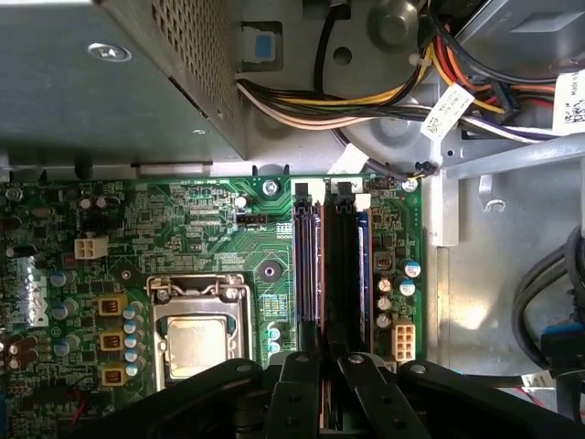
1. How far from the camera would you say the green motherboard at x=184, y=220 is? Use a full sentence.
The image puts the green motherboard at x=184, y=220 at a depth of 187 mm.
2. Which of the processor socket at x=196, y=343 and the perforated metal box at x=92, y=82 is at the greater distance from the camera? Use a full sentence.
Of the processor socket at x=196, y=343 and the perforated metal box at x=92, y=82, the one sitting further away is the processor socket.
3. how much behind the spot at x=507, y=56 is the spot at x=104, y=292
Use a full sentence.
From the camera, the spot at x=104, y=292 is more distant than the spot at x=507, y=56 by 33 mm.
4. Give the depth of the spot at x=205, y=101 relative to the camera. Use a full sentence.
The camera sees the spot at x=205, y=101 at a depth of 102 mm.
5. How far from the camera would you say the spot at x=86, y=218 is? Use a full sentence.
The estimated depth of the spot at x=86, y=218 from the camera is 186 mm.
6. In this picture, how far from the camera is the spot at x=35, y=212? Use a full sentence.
From where the picture was taken, the spot at x=35, y=212 is about 186 mm away.
